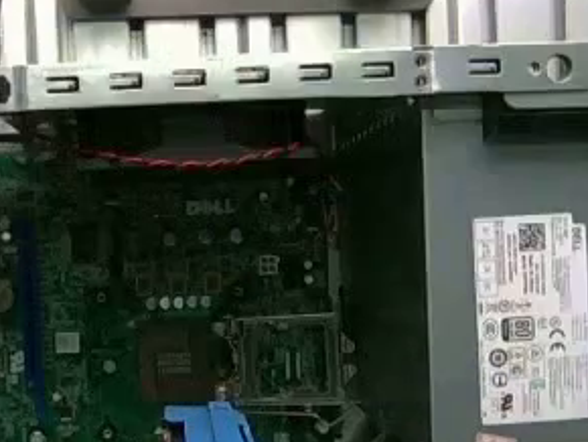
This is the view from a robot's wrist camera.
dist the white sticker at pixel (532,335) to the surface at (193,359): 18.7 centimeters
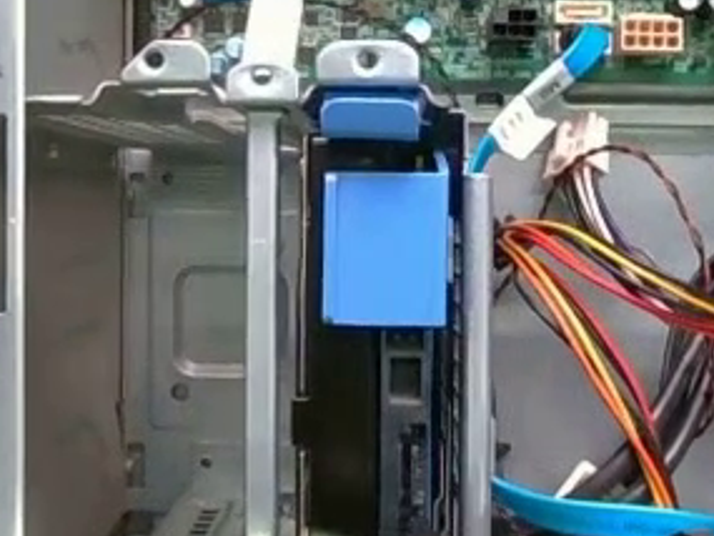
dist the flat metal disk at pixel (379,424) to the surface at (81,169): 13.6 centimeters
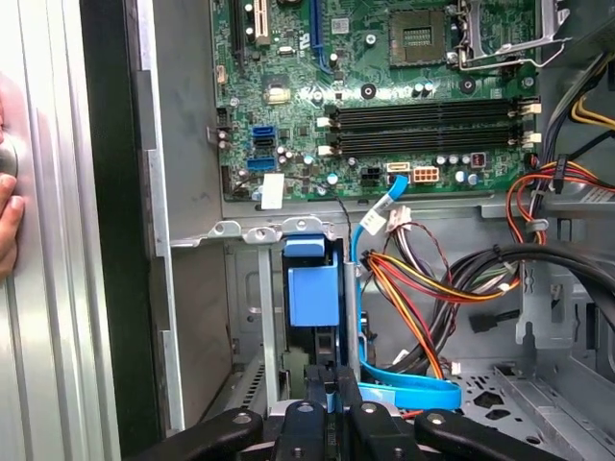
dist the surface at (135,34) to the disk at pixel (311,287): 12.7 centimeters
